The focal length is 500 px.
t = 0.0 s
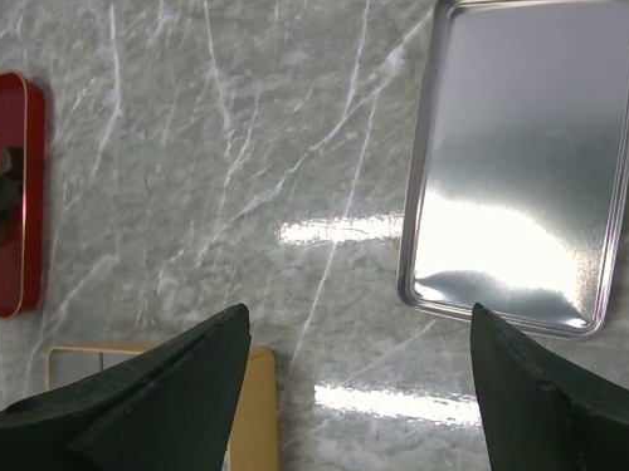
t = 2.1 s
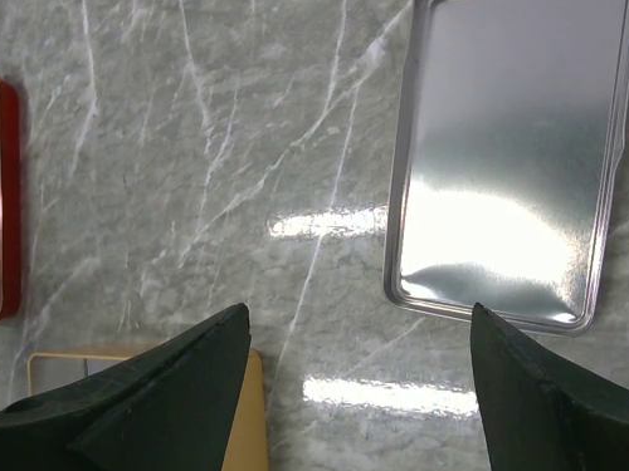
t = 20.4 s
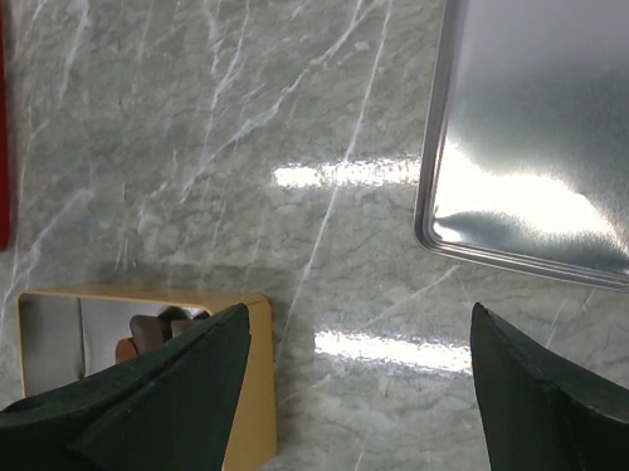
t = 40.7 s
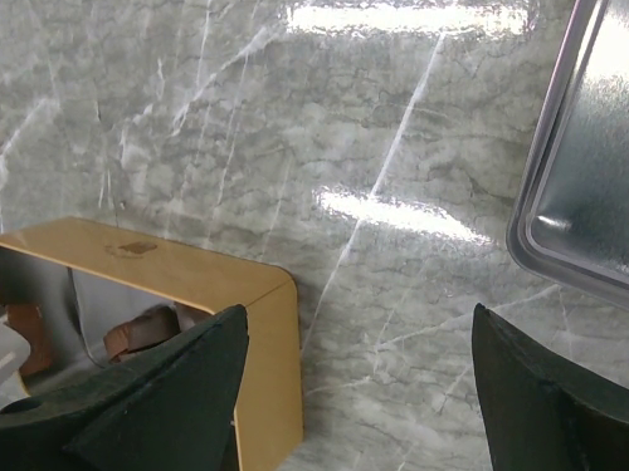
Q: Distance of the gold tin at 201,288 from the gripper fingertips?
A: Around 107 mm to the gold tin at 201,288.
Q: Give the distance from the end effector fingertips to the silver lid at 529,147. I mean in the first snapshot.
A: Looks like 181 mm.
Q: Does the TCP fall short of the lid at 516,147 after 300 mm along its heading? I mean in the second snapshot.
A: no
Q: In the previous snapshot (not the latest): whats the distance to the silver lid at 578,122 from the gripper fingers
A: 155 mm from the fingertips.
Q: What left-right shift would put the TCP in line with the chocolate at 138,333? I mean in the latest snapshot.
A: It comes to 126 mm to the left.
